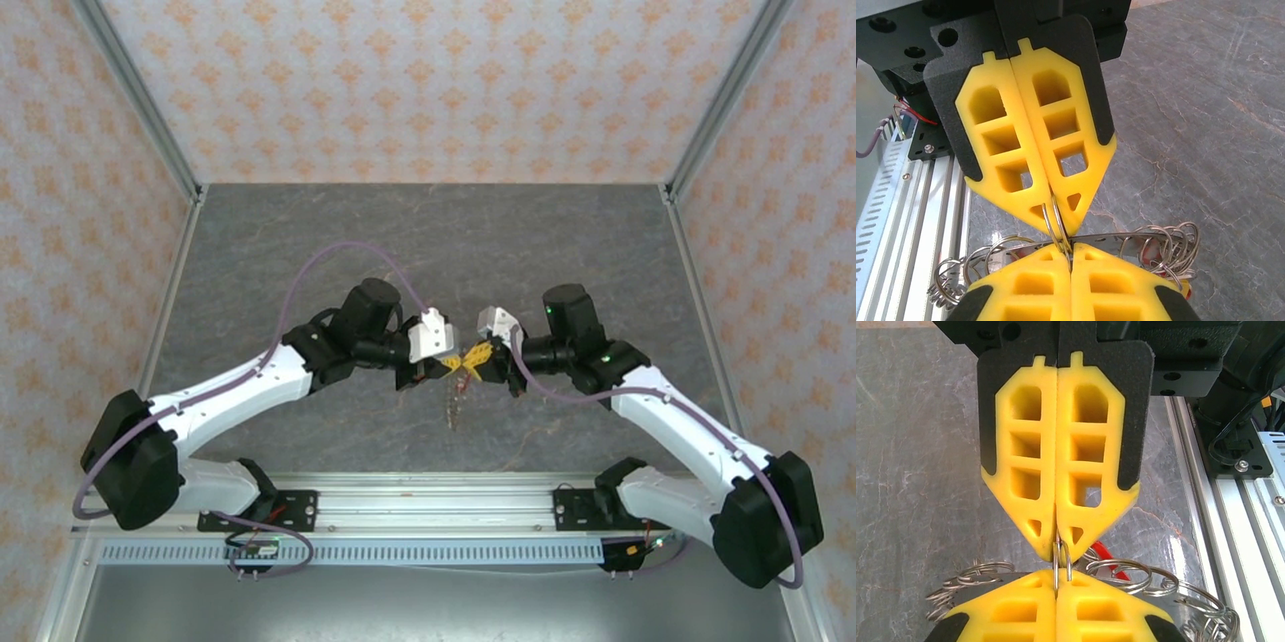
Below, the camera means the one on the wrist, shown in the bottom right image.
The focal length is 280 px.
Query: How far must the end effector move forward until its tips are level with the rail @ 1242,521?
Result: 7.0 inches more.
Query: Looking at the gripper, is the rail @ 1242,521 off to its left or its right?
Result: I'd say right.
